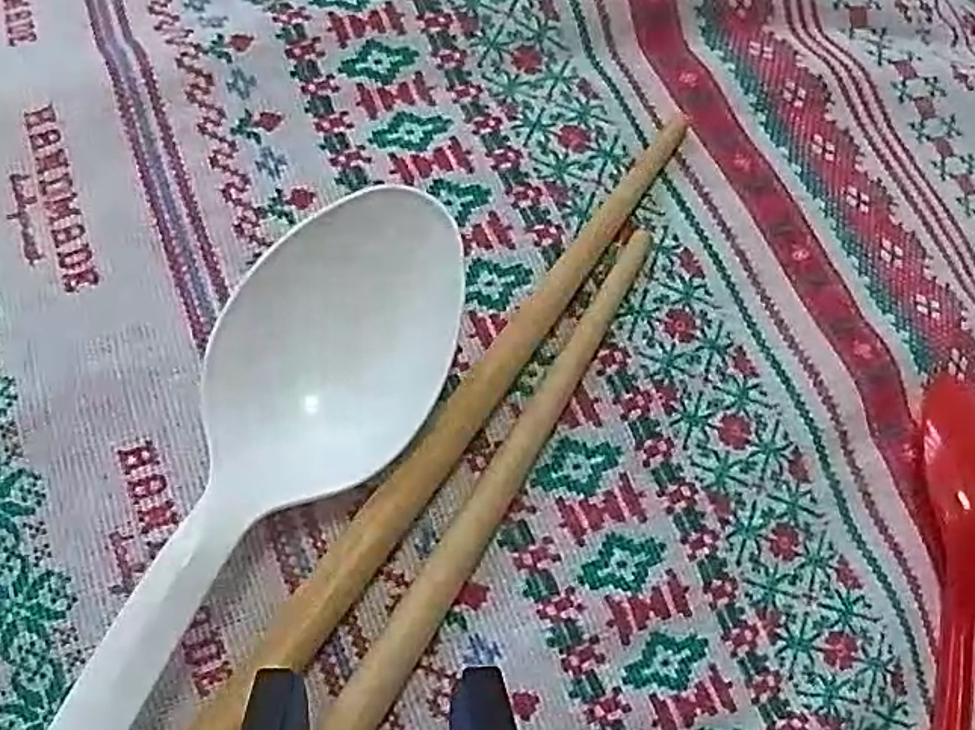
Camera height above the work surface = 0.141 meters.
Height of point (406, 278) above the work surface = 0.015 meters.
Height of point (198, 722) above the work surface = 0.000 meters.
